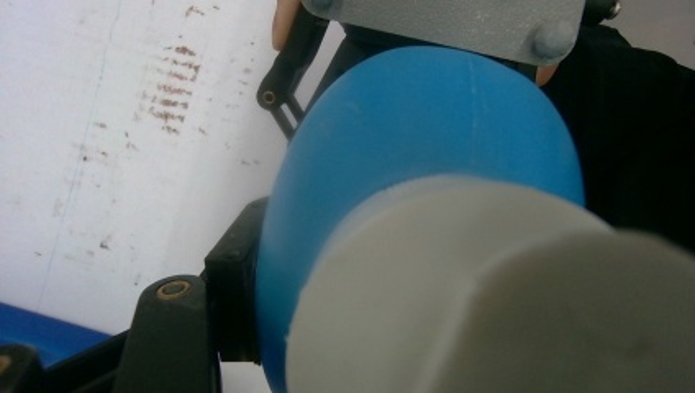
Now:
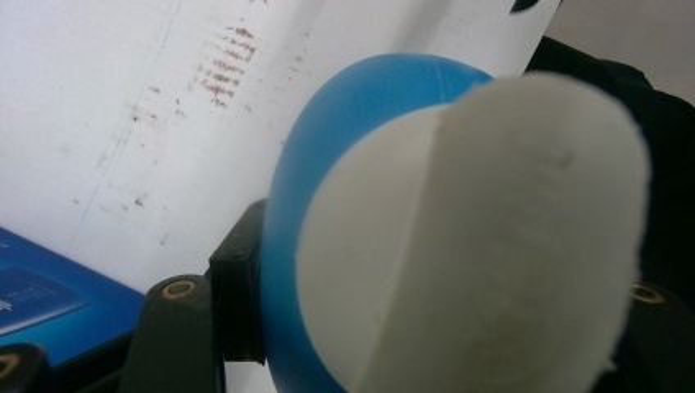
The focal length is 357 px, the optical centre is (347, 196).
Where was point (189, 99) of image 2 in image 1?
[138, 129]
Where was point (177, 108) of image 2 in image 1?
[128, 142]
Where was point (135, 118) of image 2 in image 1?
[84, 158]
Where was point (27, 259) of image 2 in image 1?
out of view
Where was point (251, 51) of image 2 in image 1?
[195, 69]
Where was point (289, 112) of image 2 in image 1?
[245, 128]
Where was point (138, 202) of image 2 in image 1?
[103, 245]
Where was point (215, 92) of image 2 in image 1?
[164, 119]
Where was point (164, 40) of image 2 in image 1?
[101, 70]
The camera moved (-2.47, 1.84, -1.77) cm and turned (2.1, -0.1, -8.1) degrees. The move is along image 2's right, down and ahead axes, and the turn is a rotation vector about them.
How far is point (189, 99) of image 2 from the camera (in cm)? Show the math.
Match in image 1: (138, 129)
Lens distortion: small
Without the rotation = (138, 129) rotated by (-2.1, 0.1, 8.1) degrees = (151, 114)
Disparity in x = 151 - 189 = -38 px
Pixels from centre = 151 - 347 = -196 px
Depth = (focal length · move right - pixels from centre · move ahead) / disparity = (357 · (-2.47) - (-196) · (-1.77)) / (-38) = (-881.79 - 346.92) / (-38) = -1228.71 / (-38) = 32.3 cm
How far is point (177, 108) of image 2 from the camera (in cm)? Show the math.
Match in image 1: (128, 142)
Lens distortion: small
Without the rotation = (128, 142) rotated by (-2.1, 0.1, 8.1) degrees = (139, 125)
Disparity in x = 139 - 177 = -38 px
Pixels from centre = 139 - 347 = -208 px
Depth = (focal length · move right - pixels from centre · move ahead) / disparity = (357 · (-2.47) - (-208) · (-1.77)) / (-38) = (-881.79 - 368.16) / (-38) = -1249.95 / (-38) = 32.9 cm
